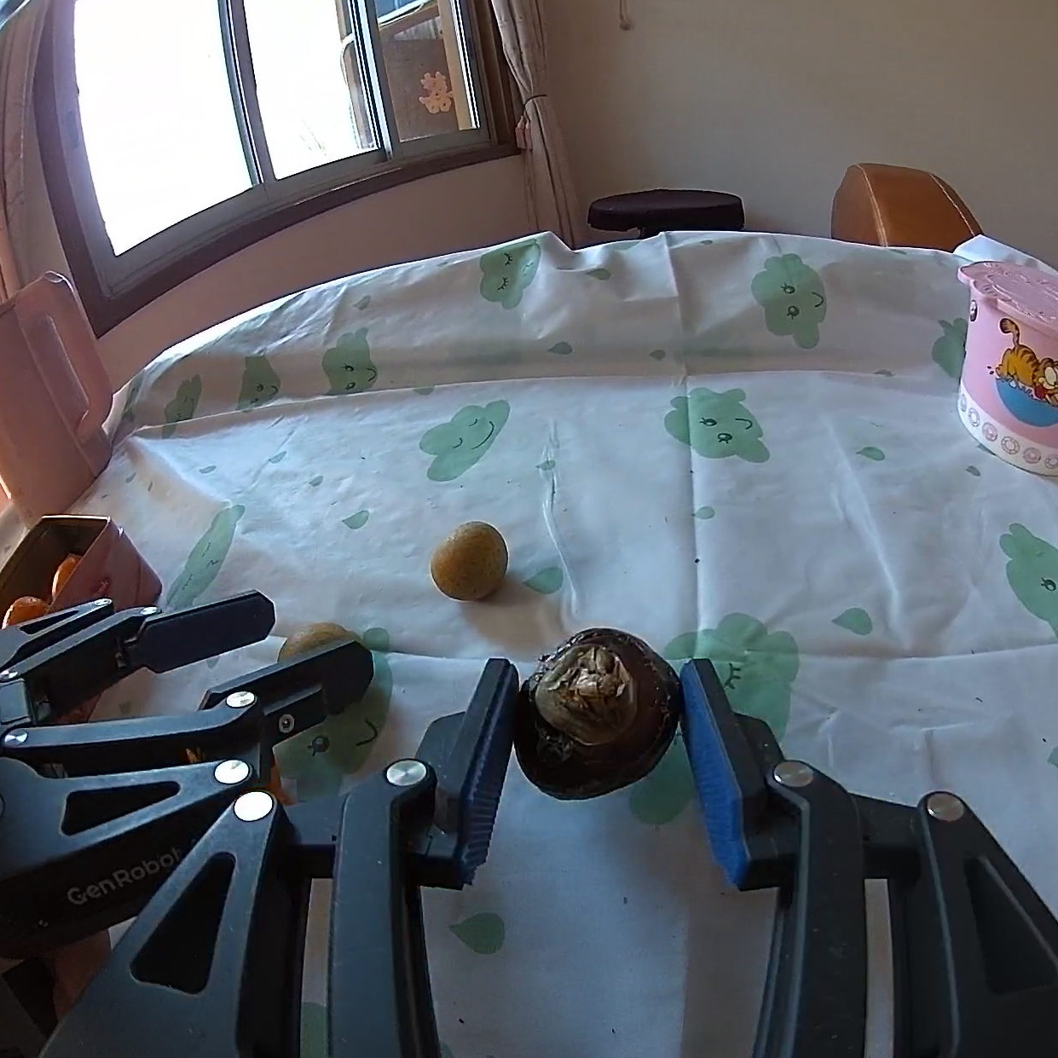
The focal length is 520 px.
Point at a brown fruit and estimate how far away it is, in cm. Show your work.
Position in the image: (471, 556)
Edges: (442, 592), (500, 534)
Size in pixels = √((500 - 442)² + (592 - 534)²) = 82 px
True size ≈ 2.8 cm
Depth = focal length · true size / size in pixels = 520 · 2.8 / 82 = 17.8 cm
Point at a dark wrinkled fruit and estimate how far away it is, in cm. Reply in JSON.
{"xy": [595, 718], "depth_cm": 10.2}
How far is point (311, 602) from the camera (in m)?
0.184
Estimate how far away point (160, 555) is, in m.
0.221
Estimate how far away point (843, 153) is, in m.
1.539
